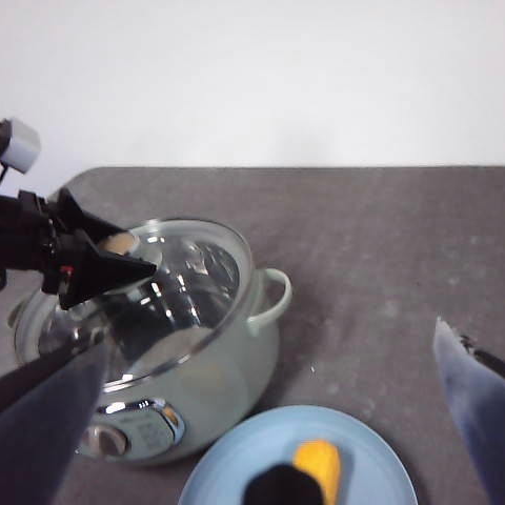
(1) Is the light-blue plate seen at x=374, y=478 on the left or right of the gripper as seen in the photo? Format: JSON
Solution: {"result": "right"}
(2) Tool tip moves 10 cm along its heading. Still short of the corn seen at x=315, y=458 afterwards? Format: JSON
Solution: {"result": true}
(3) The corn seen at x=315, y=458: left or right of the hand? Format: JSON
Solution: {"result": "right"}
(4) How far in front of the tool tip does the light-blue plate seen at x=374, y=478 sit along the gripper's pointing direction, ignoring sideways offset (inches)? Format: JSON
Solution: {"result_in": 7.7}
